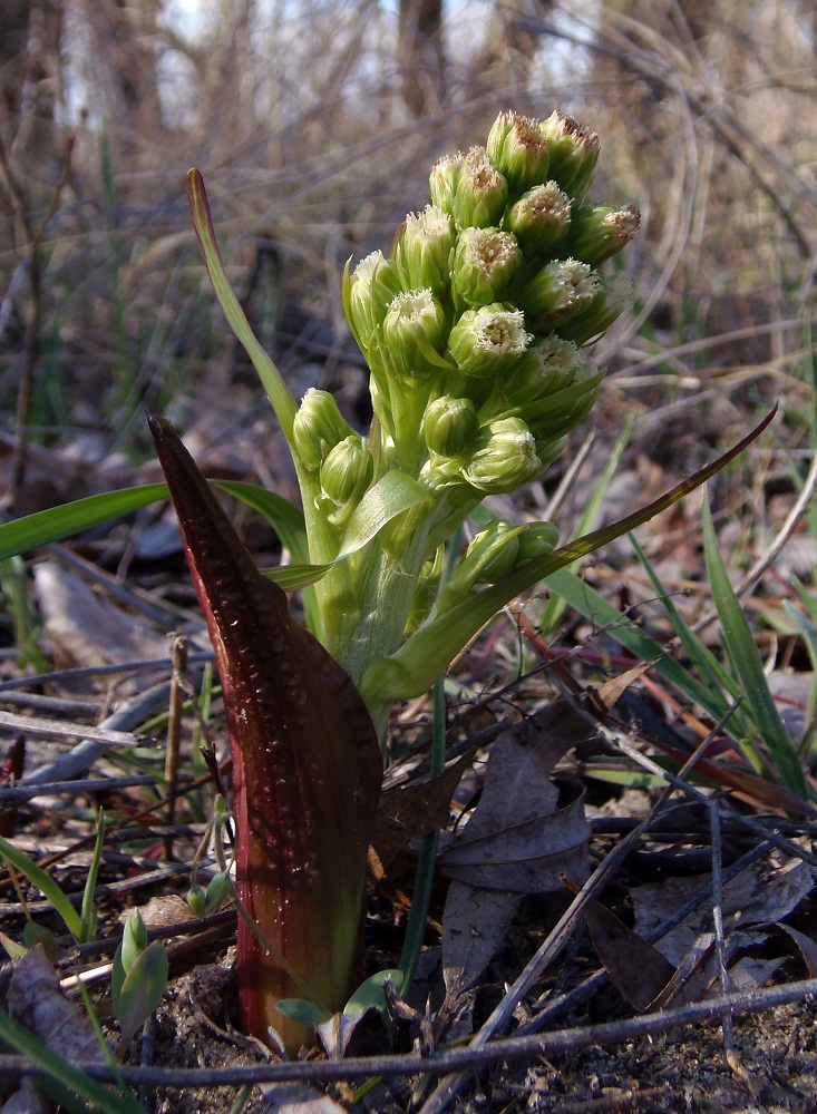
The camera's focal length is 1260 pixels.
Is the plant growing from ground seen at (391, 520)'s width under 1 inch?
Options: No | Yes
-> No
Is the dry brown leaf seen at (512, 840)'s width under 2 inches?
Options: No | Yes
-> Yes
Is the reddish brown leaf sheath seen at (282, 768)'s width under 0.3 inches?
Options: No | Yes
-> No
Estimate how far the unopened flower bud seen at (371, 295) lies from the green blade leaf seen at (487, 604) in the physical scene.
Options: 1.7 inches | 1.2 inches
-> 1.7 inches
For this image, determine the depth of the green blade leaf seen at (487, 604).
Options: 20.7 inches | 6.4 inches | 11.5 inches | 37.1 inches
-> 6.4 inches
Guess how far the reddish brown leaf sheath seen at (282, 768) is from the lens.
Options: 10.3 inches | 6.3 inches
-> 6.3 inches
